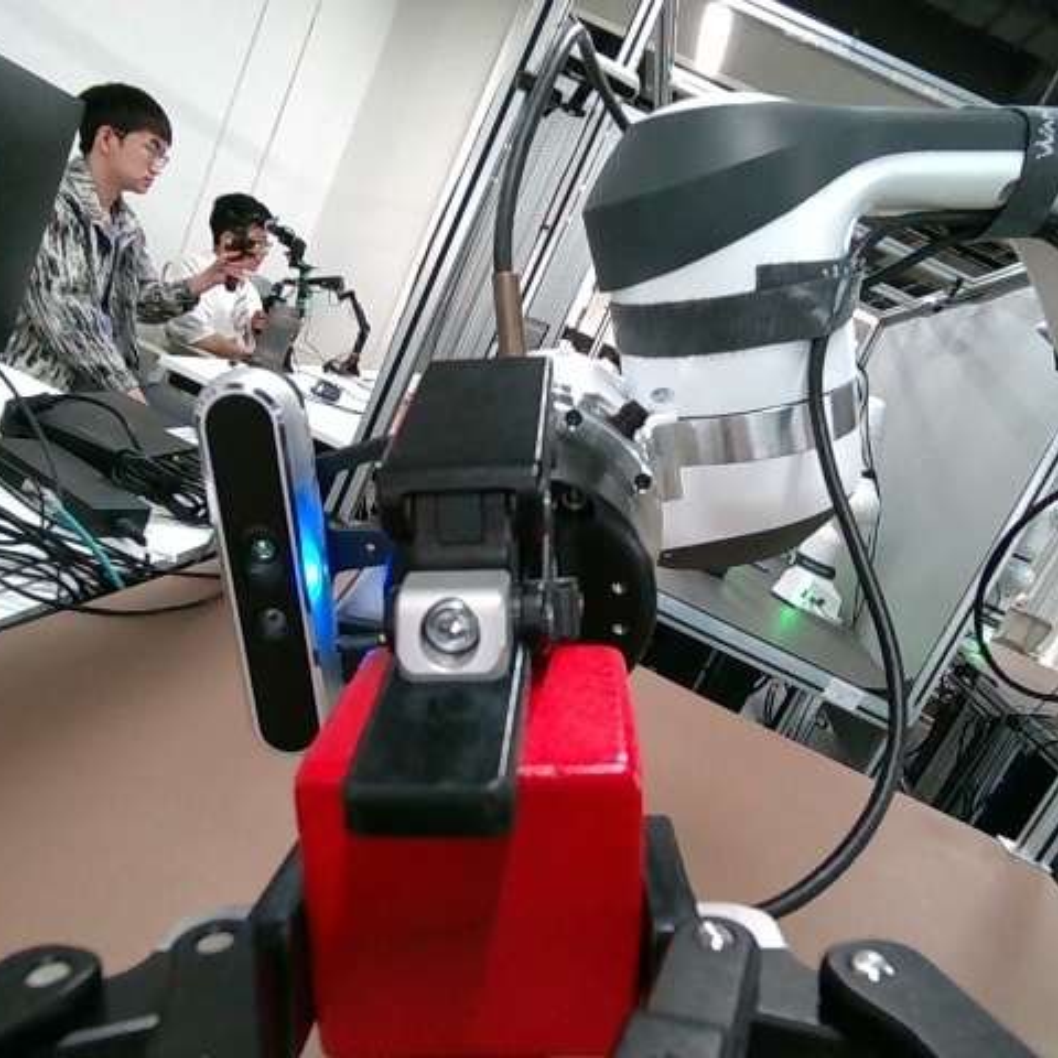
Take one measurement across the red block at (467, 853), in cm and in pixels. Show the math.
Real size ≈ 4.6 cm
Endpoints: (302, 859), (642, 848)
Size in the image = sqrt((642 - 302)^2 + (859 - 848)^2) = 340 px
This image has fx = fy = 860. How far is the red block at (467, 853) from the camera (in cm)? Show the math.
Depth = focal length * real size / size in the image = 860 * 4.6 / 340 = 11.6 cm
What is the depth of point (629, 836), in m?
0.115
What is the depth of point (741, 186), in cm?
30.9
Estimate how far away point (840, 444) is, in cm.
34.7
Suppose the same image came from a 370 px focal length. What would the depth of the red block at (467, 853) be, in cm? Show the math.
Depth = focal length * real size / size in the image = 370 * 4.6 / 340 = 5.0 cm
